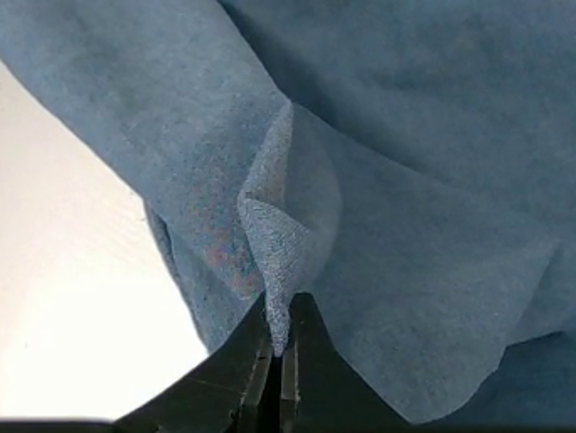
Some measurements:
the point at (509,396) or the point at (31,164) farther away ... The point at (31,164).
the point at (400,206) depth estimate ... 13.0 in.
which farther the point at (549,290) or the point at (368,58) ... The point at (368,58).
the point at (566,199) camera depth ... 12.9 in.
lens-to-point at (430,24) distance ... 13.6 in.
